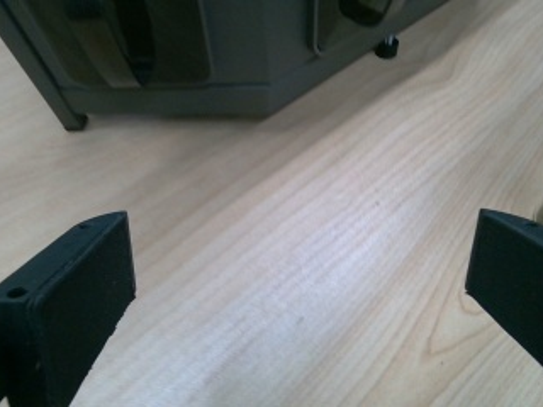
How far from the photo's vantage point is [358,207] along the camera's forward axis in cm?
21.7

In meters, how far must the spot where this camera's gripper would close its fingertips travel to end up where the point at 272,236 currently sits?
0.091

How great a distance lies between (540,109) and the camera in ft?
0.878

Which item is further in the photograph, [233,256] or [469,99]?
[469,99]

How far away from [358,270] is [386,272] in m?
0.014

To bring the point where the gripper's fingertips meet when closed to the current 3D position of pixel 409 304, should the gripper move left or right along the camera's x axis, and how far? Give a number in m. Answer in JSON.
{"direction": "right", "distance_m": 0.062}

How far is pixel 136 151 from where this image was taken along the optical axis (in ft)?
0.781

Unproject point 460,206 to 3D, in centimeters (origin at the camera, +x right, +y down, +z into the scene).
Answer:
(11.1, 0.2, 21.9)

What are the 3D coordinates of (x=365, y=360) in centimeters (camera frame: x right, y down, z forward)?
(4.2, 7.1, 16.7)

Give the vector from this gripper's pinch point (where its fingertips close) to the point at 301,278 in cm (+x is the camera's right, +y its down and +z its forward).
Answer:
(0.9, 3.1, 7.5)

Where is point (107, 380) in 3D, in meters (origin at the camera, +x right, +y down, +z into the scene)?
(-0.072, 0.078, 0.160)

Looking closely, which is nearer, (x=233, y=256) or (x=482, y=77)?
(x=233, y=256)

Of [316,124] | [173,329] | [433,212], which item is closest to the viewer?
[173,329]

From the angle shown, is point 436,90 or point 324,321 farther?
point 436,90

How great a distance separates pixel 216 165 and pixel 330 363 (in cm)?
13.3

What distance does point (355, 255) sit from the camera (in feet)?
0.647

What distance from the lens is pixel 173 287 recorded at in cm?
18.5

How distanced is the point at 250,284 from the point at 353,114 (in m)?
0.146

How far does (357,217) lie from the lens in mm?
212

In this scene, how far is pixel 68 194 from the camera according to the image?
0.711 feet

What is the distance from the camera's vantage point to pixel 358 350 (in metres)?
0.169

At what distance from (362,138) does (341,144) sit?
0.052 ft

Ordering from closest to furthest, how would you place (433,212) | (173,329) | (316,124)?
(173,329) < (433,212) < (316,124)

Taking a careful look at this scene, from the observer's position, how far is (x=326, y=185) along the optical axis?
0.745 ft

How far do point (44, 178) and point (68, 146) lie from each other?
0.028 m

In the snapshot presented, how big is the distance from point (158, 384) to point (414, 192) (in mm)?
174

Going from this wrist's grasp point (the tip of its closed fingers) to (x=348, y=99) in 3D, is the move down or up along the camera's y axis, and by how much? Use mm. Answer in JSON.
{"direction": "up", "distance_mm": 84}
